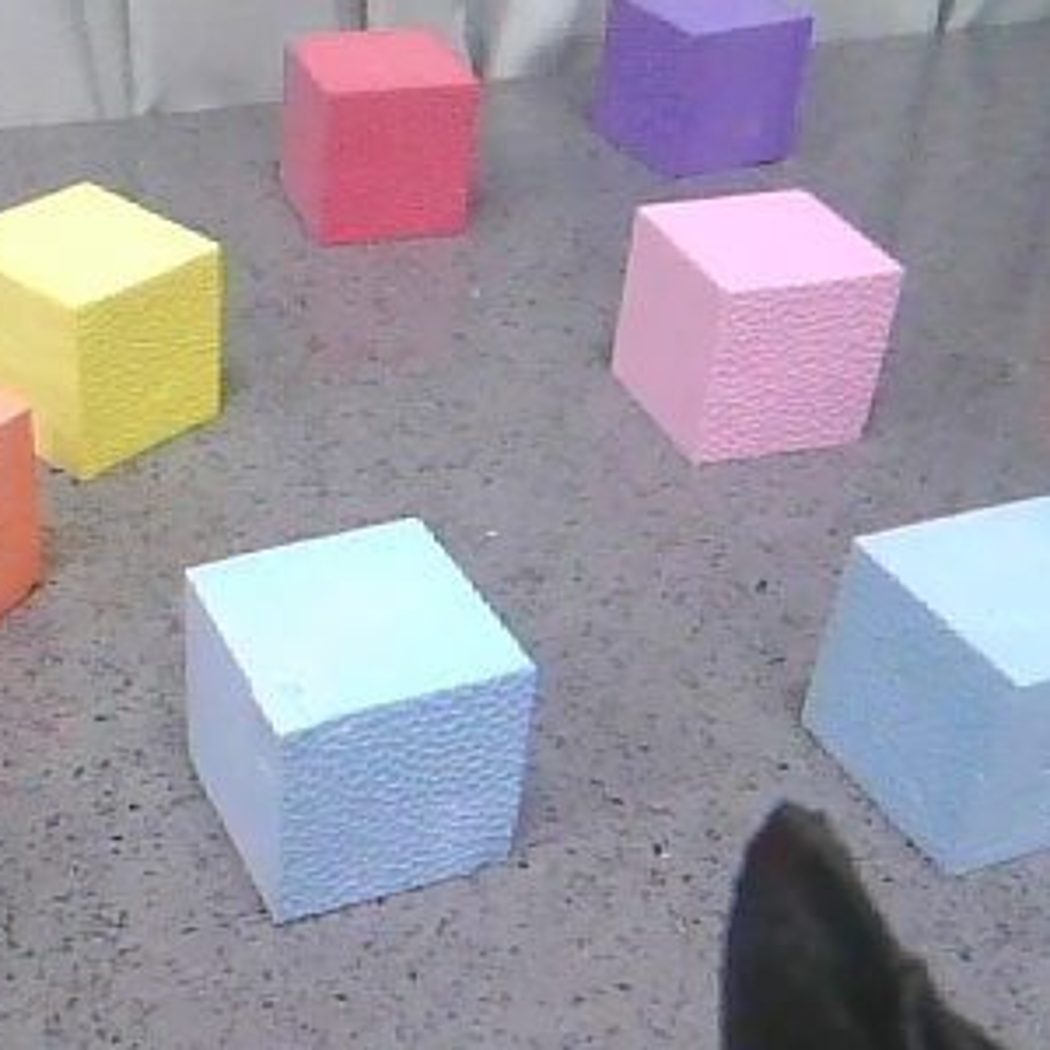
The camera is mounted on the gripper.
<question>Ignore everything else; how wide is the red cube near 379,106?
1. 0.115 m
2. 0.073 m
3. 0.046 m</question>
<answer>2</answer>
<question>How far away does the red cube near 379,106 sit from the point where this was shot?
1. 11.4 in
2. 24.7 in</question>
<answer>2</answer>
